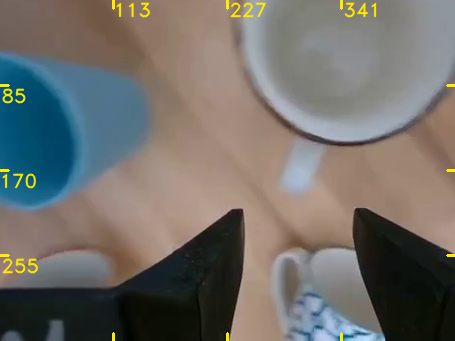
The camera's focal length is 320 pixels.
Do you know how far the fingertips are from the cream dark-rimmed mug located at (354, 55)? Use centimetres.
Approximately 17.0cm.
